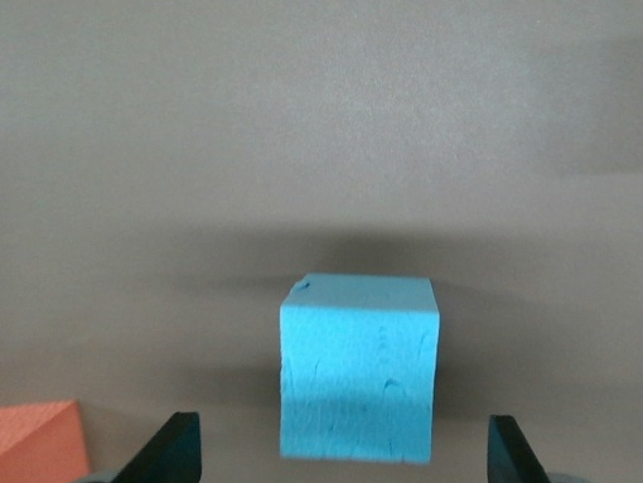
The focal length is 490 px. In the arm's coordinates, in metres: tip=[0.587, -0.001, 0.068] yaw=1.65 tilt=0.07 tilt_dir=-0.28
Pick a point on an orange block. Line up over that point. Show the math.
Orange block: pixel (20, 450)
Going straight down, the gripper lands at: (349, 406)
Offset right in the image ≈ -0.146 m
Offset up in the image ≈ -0.033 m
Image right, in the arm's axes = (cos(yaw), sin(yaw)) = (cos(1.65), sin(1.65)) = (-0.079, 0.997)
Image up, in the arm's axes = (-sin(yaw), cos(yaw)) = (-0.997, -0.079)
Move = offset right · image right + offset up · image up = -0.146 · (-0.079, 0.997) + (-0.033) · (-0.997, -0.079) = (0.044, -0.143) m
Target = tip + move = (0.587, -0.001) + (0.044, -0.143) = (0.631, -0.144) m
Distance to move = √(0.044² + (-0.143)²) = 0.150 m
Lined up already (within 0.02 m)? 0.150 ≥ 0.02, so no
